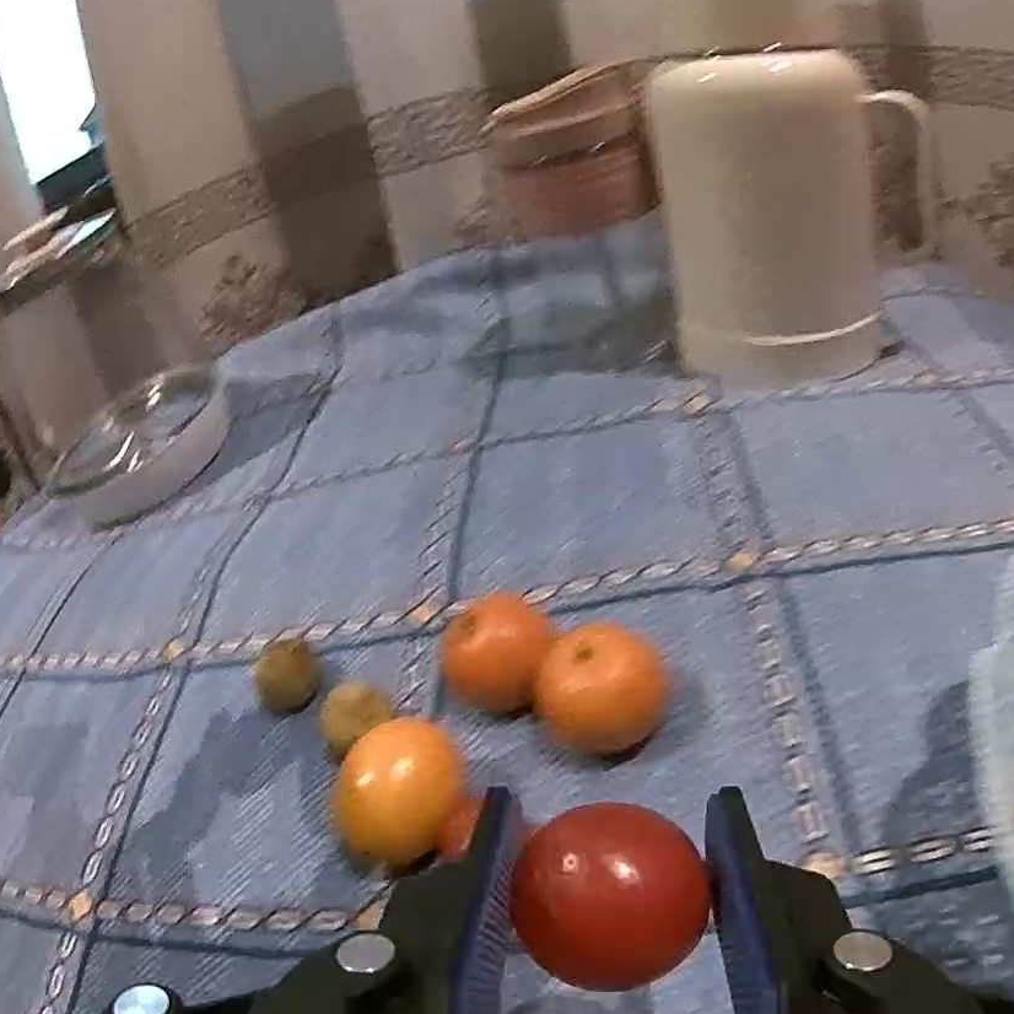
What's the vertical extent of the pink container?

6 in.

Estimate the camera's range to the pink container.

13 in.

